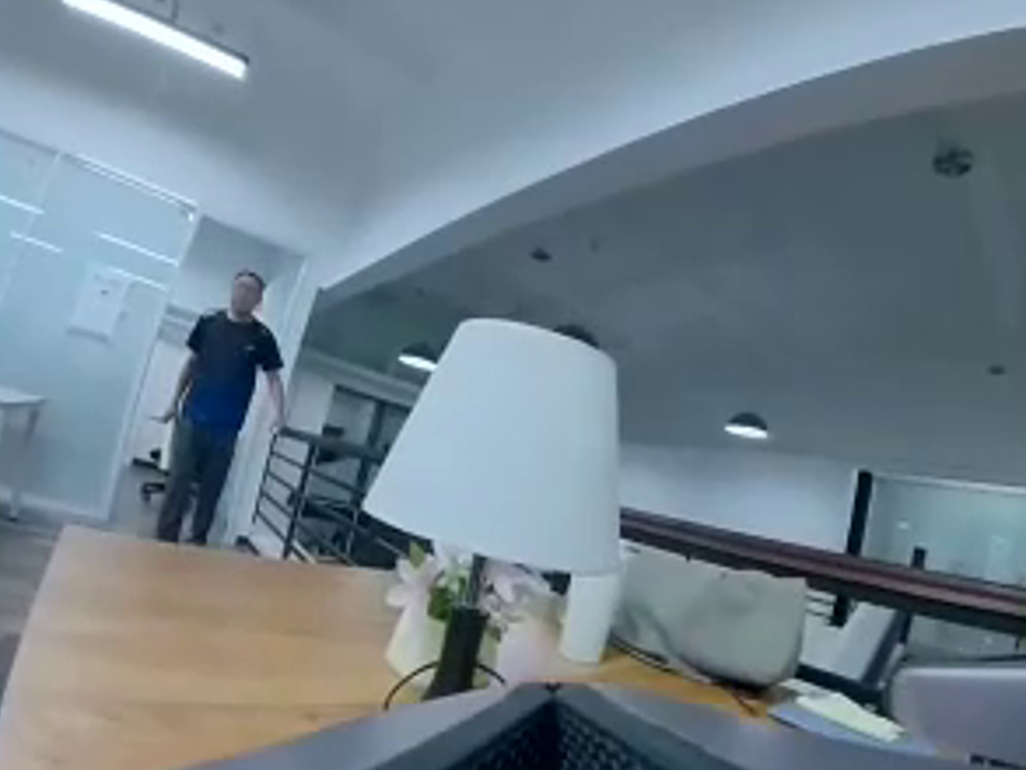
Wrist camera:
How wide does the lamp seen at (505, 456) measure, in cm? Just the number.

17.2

